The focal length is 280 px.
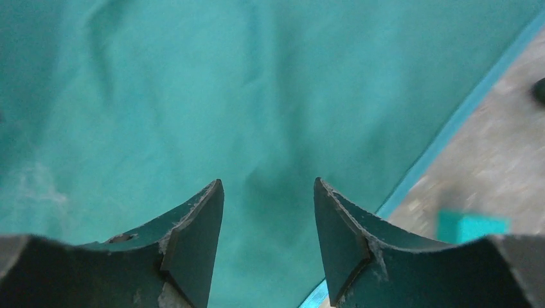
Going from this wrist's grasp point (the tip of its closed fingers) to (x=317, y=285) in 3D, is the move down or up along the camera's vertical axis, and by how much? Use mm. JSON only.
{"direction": "down", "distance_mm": 67}

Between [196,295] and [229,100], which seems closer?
[196,295]

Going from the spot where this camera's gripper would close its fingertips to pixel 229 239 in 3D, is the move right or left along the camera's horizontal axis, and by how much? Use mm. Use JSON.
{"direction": "left", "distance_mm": 26}

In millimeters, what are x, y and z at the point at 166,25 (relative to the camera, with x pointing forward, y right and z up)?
(180, -68, 84)

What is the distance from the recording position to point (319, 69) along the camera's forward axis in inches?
7.01

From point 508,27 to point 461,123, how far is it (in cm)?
6.6

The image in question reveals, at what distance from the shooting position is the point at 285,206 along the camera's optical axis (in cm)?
17.4

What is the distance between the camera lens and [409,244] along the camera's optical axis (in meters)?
0.065

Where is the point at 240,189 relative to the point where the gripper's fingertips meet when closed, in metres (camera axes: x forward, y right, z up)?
(0.029, -0.018, -0.006)

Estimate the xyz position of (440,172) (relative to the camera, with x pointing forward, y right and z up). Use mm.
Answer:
(173, 106, -11)

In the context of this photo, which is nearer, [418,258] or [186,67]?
[418,258]

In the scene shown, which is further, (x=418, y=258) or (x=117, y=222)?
(x=117, y=222)

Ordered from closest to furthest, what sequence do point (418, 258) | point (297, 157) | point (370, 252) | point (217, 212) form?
1. point (418, 258)
2. point (370, 252)
3. point (217, 212)
4. point (297, 157)

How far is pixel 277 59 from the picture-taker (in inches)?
7.03

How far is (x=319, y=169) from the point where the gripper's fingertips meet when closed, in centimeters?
4.2

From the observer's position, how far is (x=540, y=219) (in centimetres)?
16.8

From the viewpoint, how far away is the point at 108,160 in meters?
0.192

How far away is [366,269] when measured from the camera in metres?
0.069

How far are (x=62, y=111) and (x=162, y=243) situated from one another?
0.181m

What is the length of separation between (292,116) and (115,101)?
4.81 inches

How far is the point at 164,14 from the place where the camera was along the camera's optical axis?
0.184 meters

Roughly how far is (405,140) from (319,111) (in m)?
0.057

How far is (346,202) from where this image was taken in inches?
4.30

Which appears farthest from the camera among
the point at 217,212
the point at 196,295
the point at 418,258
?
the point at 217,212

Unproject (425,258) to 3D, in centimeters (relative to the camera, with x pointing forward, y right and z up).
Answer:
(4.4, 2.5, -1.7)

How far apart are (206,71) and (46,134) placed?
4.90 inches

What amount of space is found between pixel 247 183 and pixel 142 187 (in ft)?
0.246
